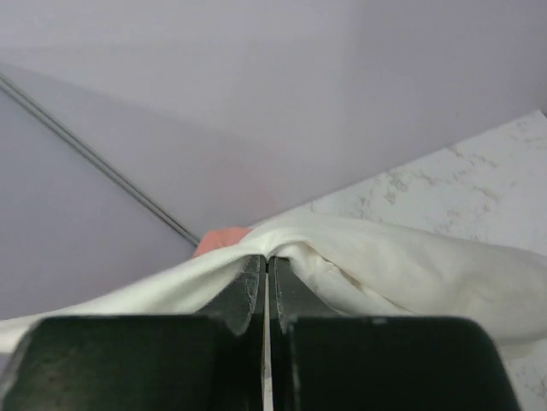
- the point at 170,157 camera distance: 1.05 metres
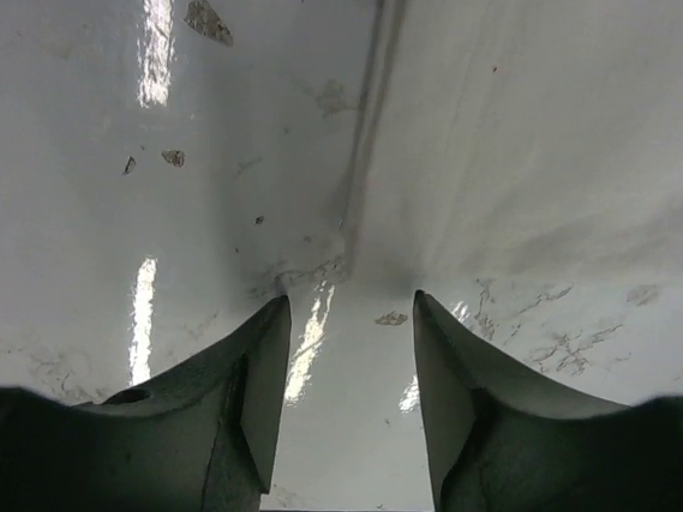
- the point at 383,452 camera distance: 0.21 metres
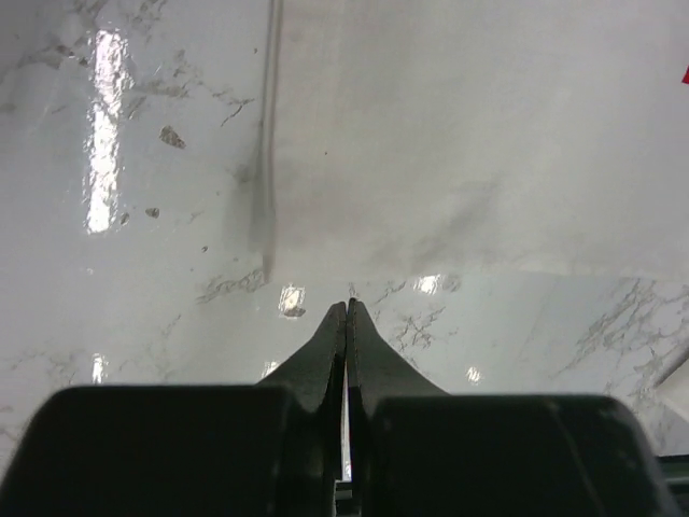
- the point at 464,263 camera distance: 0.24 metres
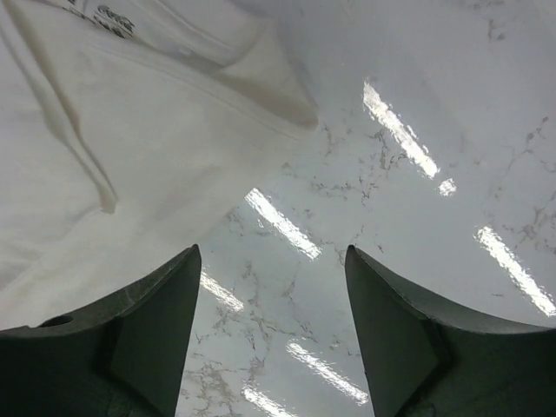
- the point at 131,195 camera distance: 0.22 metres
